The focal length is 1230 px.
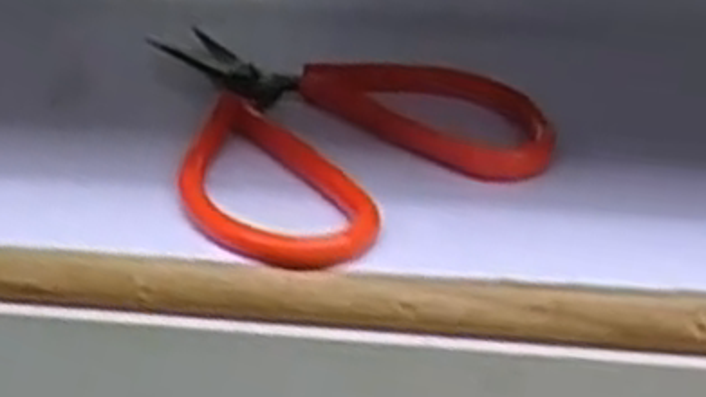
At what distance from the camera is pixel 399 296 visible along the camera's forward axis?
0.285 meters

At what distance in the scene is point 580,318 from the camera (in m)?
0.282

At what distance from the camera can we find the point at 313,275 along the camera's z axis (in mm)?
288

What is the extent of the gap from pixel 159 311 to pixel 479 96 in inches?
4.34

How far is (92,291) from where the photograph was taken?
0.969ft

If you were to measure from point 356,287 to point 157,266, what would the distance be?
1.88 inches

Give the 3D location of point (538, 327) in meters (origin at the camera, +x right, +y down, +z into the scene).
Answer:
(0.042, 0.030, 0.283)

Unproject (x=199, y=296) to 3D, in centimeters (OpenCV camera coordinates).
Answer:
(-3.6, 2.3, 29.1)

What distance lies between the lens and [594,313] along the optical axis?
282 mm

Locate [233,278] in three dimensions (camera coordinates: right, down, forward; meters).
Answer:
(-0.028, 0.019, 0.289)

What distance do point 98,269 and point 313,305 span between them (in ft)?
0.174

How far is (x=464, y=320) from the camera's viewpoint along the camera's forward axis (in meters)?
0.285

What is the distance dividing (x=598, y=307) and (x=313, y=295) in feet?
0.214

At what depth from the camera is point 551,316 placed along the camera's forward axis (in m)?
0.282

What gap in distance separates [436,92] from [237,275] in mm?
92

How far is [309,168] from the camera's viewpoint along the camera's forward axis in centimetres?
31.7

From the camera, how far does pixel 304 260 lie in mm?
292
